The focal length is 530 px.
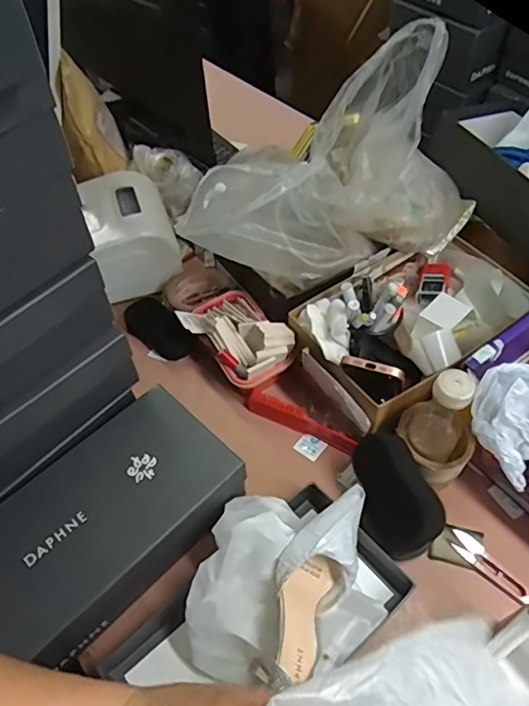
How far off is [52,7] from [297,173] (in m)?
0.41

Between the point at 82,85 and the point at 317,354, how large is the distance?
0.58m

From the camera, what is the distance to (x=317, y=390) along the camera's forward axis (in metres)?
0.73

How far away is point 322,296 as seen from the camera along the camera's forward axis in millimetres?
727

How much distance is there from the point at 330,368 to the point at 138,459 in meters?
0.25

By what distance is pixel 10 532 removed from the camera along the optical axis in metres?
0.56

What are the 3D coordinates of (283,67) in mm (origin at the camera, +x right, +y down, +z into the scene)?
(77, -1149, 2138)

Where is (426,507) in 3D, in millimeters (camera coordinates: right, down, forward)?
(180, 172, 589)

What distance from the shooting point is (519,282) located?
74.0cm

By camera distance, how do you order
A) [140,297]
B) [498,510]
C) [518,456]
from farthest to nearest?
[140,297] → [498,510] → [518,456]

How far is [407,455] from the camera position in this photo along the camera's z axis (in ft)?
2.00

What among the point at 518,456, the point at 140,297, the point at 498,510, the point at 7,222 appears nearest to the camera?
the point at 7,222

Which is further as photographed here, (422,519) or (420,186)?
(420,186)

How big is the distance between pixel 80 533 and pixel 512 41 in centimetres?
95.1

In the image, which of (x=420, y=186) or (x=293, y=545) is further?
(x=420, y=186)

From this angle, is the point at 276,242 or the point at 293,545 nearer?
the point at 293,545

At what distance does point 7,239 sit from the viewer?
448 mm

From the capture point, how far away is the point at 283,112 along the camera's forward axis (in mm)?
1490

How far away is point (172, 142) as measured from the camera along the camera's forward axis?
37.91 inches

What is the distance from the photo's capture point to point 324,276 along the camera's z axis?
736 millimetres

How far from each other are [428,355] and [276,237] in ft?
0.83

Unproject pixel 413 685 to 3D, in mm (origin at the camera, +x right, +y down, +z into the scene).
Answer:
(82, 182, 291)

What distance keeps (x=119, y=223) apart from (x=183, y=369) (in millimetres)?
250
